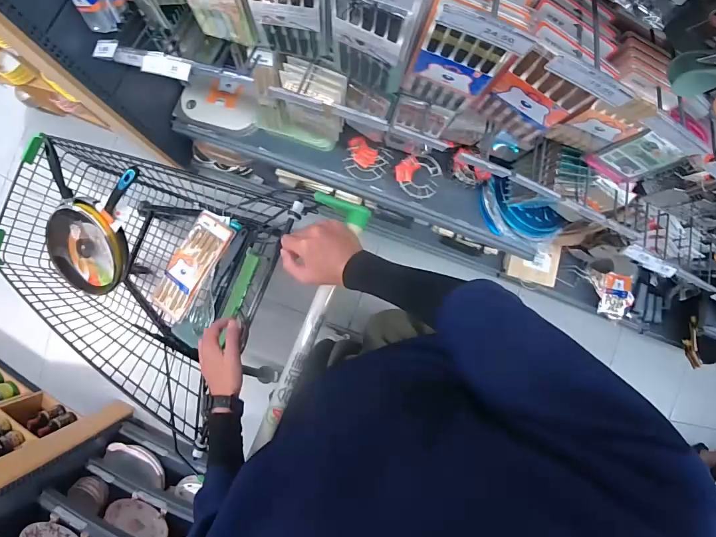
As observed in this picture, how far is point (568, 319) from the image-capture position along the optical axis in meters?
1.583

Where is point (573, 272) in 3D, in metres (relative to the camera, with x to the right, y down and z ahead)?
(0.861, 0.032, 1.482)

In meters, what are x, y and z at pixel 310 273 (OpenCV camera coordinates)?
(-0.065, 0.007, 0.564)

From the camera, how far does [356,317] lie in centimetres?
157.6

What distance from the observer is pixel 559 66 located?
354mm

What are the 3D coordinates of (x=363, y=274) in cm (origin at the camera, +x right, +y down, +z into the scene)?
(0.7, 0.8, 56.0)

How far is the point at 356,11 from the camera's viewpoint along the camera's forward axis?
1.473 feet

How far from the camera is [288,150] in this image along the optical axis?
1154 mm

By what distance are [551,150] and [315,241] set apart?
63.5 centimetres

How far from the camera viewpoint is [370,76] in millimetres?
642

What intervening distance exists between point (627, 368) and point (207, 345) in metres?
2.063

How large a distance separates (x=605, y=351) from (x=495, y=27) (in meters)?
1.853

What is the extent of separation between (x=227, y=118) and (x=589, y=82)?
41.07 inches

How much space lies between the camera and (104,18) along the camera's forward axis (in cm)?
56.6

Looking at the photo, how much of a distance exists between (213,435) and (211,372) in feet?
0.332

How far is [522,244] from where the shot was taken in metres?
1.217

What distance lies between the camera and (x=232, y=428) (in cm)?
55.6
